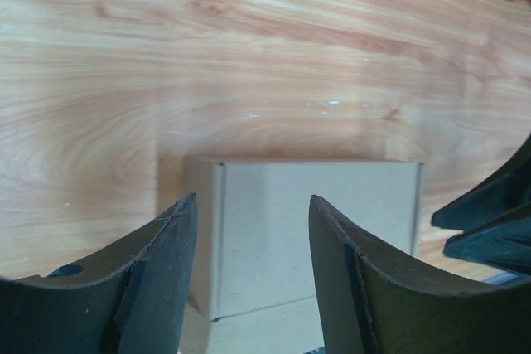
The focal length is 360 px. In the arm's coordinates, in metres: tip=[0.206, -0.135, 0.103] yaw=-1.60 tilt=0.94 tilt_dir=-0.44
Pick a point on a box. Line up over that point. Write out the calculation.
Box: at (253, 283)
Spot straight below the gripper: (177, 175)
Gap right in the image: about 0.031 m
Gap up in the image: about -0.062 m
Image right, in the arm's axes = (cos(yaw), sin(yaw)) = (cos(-1.60), sin(-1.60)) = (-0.029, -1.000)
Image up, in the arm's axes = (-sin(yaw), cos(yaw)) = (1.000, -0.029)
Move = gap right * image right + gap up * image up = 0.031 * (-0.029, -1.000) + (-0.062) * (1.000, -0.029) = (-0.063, -0.029) m
New position = tip + move = (0.206, -0.135) + (-0.063, -0.029) = (0.143, -0.164) m
Length of the move = sqrt((-0.063)^2 + (-0.029)^2) = 0.069 m
Lined up already (within 0.02 m)? 0.069 >= 0.02, so no
